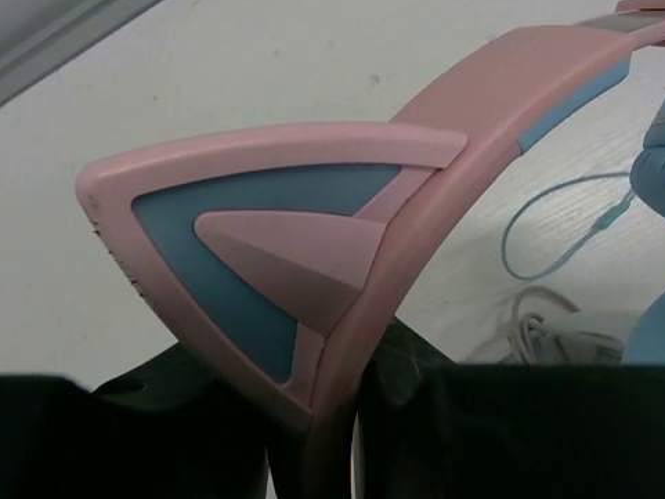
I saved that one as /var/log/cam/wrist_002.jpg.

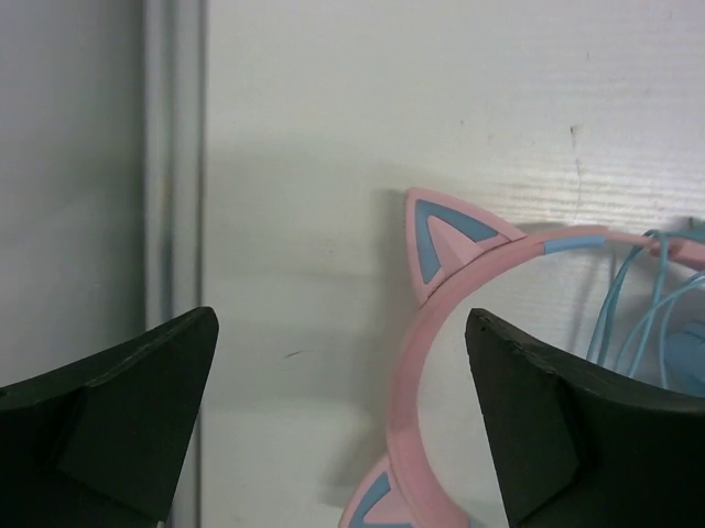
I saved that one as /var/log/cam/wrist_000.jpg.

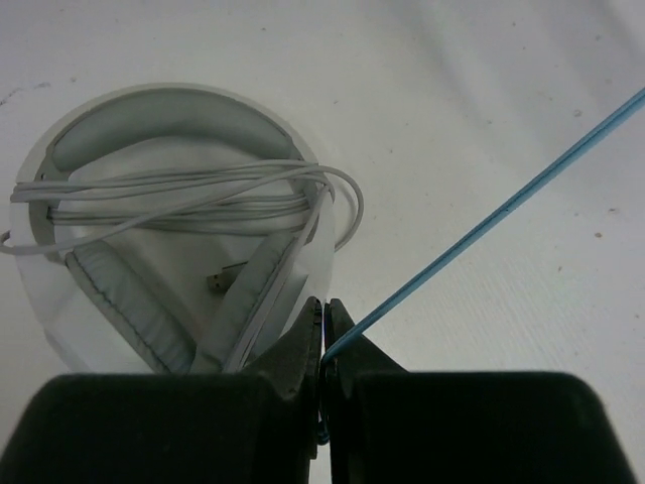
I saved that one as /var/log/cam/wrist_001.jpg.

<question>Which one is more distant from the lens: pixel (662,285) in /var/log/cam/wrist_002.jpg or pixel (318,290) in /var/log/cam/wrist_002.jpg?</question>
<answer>Pixel (662,285) in /var/log/cam/wrist_002.jpg.</answer>
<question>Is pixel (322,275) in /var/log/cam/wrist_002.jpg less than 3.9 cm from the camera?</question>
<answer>No.</answer>
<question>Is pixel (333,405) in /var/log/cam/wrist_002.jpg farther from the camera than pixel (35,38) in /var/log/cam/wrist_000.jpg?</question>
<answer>No.</answer>
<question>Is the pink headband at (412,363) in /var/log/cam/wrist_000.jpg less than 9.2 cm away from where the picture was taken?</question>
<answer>No.</answer>
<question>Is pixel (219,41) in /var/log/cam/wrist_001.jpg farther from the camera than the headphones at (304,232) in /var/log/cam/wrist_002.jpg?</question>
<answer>Yes.</answer>
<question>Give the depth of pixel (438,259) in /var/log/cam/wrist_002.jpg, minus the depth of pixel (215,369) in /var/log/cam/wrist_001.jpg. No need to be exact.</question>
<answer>20 cm.</answer>
